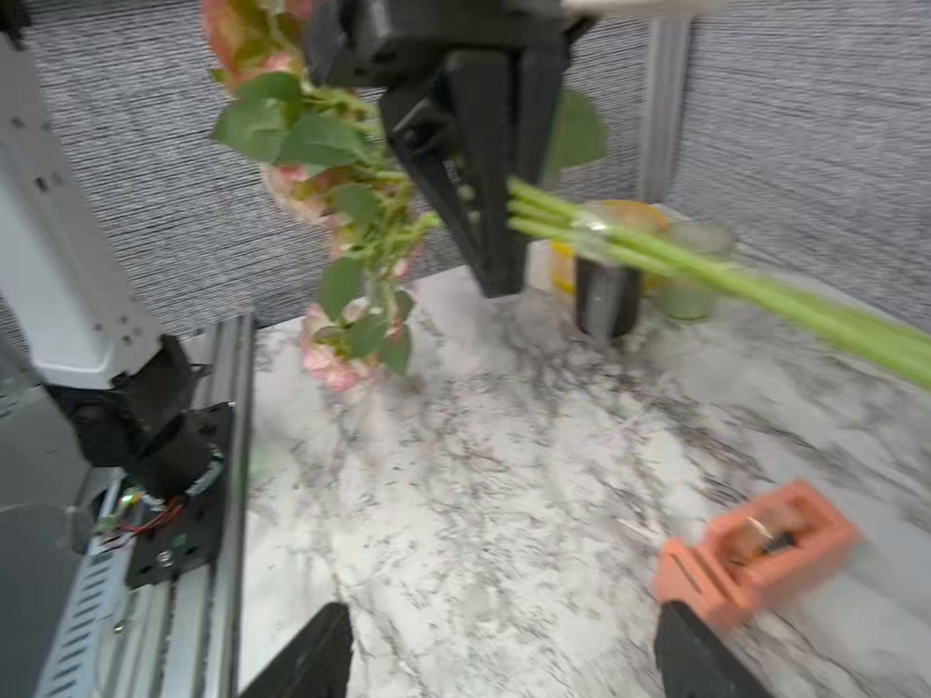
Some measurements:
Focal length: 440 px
With the gripper as reference, the orange dispenser near (772, 546) sits to the right.
To be level with the orange dispenser near (772, 546), the gripper must still advance 6 in.
